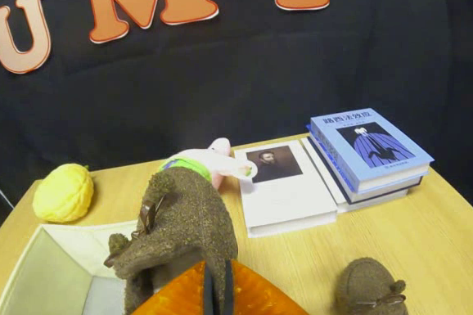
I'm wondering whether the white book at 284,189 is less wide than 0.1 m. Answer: No
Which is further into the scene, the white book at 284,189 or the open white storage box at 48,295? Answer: The white book, by depth.
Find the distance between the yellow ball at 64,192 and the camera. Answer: It's 54.0 cm away.
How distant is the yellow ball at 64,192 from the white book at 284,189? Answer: Around 48.1 cm, point to point.
